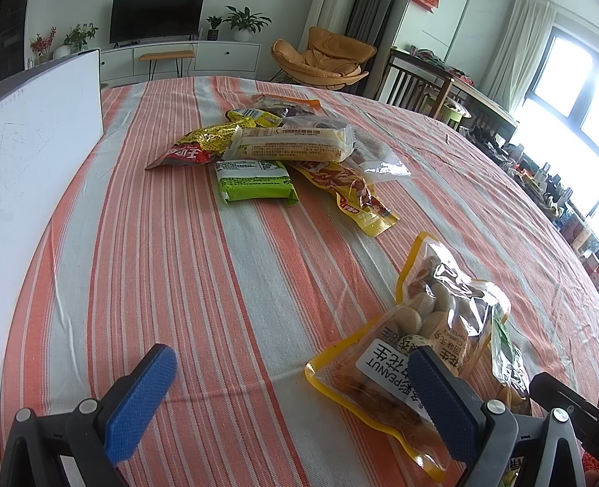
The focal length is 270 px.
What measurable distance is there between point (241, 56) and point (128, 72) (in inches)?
42.42

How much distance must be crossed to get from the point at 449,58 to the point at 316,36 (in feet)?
4.728

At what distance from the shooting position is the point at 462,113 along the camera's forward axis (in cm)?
172.4

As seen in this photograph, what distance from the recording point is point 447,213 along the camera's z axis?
0.268 metres

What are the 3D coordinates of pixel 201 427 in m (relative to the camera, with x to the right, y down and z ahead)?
(-0.040, 0.074, 0.088)

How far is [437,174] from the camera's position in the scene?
1.110 ft

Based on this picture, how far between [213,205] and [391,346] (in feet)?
0.467

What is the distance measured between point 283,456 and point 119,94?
50.5 centimetres

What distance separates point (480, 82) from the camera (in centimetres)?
238.8

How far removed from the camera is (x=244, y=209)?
18.8 centimetres

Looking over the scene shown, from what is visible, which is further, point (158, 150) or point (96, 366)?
point (158, 150)

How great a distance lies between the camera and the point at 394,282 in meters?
0.173

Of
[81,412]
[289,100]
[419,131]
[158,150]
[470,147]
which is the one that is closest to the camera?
[81,412]

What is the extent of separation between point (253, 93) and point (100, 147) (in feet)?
0.842

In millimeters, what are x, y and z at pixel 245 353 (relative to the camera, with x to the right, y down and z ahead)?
(-25, 50, 117)

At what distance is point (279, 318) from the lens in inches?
5.33

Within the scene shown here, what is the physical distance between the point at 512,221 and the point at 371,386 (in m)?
0.385

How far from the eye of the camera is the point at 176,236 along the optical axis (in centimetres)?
15.7

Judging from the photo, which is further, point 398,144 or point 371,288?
point 398,144

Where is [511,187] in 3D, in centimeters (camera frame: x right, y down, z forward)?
(48.5, -14.2, 48.2)

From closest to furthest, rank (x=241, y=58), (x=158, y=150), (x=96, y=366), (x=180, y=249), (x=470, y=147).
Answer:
(x=96, y=366) < (x=180, y=249) < (x=158, y=150) < (x=470, y=147) < (x=241, y=58)

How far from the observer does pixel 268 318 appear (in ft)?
0.439

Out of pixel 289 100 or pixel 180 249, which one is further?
pixel 289 100
